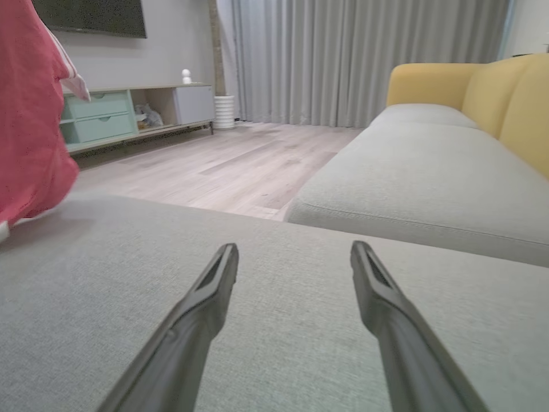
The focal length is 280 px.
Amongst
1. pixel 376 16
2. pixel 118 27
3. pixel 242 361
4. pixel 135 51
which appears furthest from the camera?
pixel 376 16

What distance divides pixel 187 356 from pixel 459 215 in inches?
19.42

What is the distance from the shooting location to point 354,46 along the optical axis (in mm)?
3134

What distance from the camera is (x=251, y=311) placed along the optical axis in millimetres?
209

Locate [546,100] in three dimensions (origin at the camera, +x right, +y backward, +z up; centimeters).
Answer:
(81.3, -79.6, 31.9)

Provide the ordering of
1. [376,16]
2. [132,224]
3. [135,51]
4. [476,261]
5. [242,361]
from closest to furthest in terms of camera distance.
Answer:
[242,361], [476,261], [132,224], [135,51], [376,16]

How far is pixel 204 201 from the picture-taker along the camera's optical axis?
55.98 inches

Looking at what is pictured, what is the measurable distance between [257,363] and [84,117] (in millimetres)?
2221

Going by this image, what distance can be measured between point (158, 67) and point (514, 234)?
302.8 cm

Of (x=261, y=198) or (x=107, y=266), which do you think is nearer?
(x=107, y=266)

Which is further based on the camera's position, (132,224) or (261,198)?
(261,198)

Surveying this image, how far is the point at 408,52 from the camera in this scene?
2.937 meters

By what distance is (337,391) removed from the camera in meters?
0.149

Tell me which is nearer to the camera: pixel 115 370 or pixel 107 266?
pixel 115 370

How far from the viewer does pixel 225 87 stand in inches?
136.64

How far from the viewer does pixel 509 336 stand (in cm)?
17.9

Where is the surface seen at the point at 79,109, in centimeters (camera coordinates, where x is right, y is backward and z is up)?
(-123.0, -186.3, 60.9)

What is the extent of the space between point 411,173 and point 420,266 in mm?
360

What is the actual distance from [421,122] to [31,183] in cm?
144.8

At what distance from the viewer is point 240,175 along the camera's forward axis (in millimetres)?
1780

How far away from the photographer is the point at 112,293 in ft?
0.778

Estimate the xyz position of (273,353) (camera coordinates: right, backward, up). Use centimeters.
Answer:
(-0.1, -17.3, -9.5)

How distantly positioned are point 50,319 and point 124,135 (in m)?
2.234
